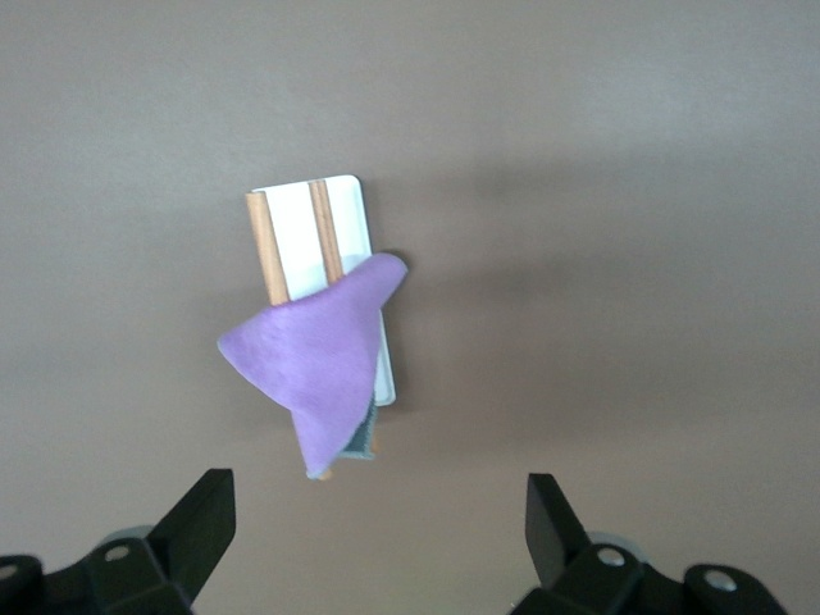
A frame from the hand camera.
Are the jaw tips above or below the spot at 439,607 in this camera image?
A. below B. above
B. above
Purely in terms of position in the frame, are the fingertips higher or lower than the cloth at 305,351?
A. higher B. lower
B. lower
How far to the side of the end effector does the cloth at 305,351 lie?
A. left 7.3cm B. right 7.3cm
A. left 7.3cm
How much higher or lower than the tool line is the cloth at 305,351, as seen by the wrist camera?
up 1.3cm
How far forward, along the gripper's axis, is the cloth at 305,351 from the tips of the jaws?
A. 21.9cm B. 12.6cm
A. 21.9cm
